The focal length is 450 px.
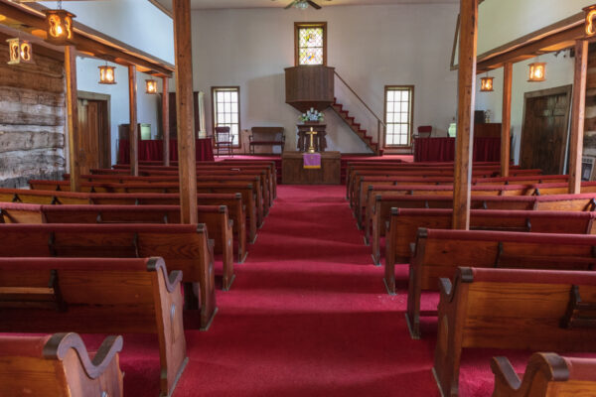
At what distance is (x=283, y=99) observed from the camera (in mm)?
14406

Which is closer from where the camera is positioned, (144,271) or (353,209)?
(144,271)

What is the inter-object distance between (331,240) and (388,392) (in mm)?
3036

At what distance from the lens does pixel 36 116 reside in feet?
25.8

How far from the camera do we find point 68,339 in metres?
1.29

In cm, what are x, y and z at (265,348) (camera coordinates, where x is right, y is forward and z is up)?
(-20, 274, -91)

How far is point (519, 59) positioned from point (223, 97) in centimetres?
957

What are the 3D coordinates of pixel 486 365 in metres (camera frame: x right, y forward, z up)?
(1.05, 2.52, -0.93)

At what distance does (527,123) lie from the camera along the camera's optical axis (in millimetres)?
10281

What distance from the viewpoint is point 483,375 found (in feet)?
7.90

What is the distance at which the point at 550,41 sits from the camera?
6141 millimetres

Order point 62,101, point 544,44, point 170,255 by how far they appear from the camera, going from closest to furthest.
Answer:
point 170,255, point 544,44, point 62,101

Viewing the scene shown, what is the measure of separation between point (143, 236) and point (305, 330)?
1217 mm

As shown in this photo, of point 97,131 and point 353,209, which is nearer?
point 353,209

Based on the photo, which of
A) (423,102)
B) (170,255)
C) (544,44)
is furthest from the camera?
(423,102)

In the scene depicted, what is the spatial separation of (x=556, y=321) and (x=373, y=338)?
1103mm

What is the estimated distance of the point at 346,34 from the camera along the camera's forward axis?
14039mm

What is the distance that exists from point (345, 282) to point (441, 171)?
4.14 meters

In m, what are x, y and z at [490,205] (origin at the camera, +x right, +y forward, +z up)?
(1.85, 4.35, -0.07)

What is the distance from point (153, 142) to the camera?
10578 millimetres

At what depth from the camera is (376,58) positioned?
1412 centimetres

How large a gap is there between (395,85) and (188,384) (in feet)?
43.3
